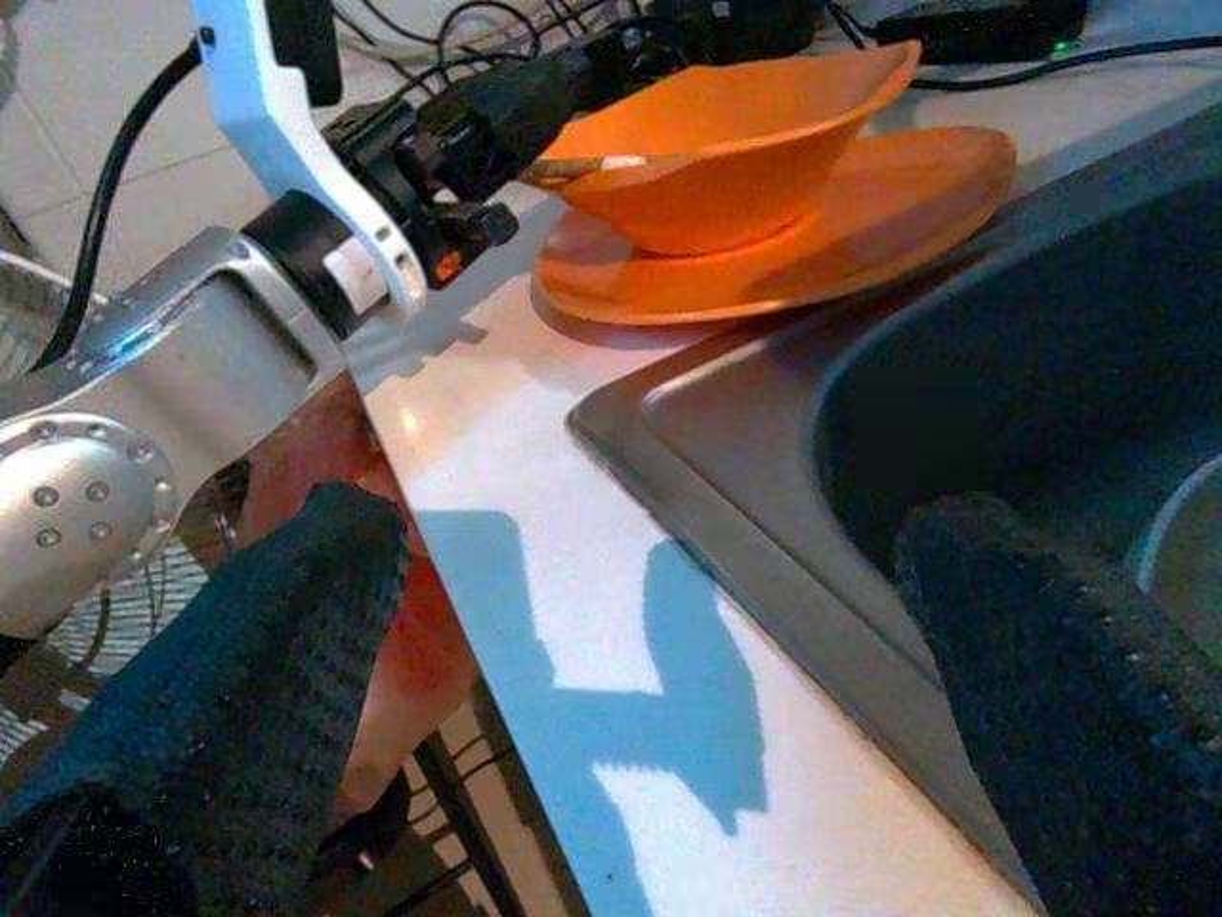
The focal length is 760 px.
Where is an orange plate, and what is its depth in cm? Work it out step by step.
Location: (905, 195)
Opposite edges: (547, 294), (1010, 178)
Span in pixels = √((1010 - 547)² + (294 - 178)²) = 477 px
Physical span ≈ 20.1 cm
Distance from the camera = focal length × physical span / span in pixels = 760 × 20.1 / 477 = 32.0 cm
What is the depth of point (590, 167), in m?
0.307
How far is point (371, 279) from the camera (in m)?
0.259
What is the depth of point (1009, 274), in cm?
30.4
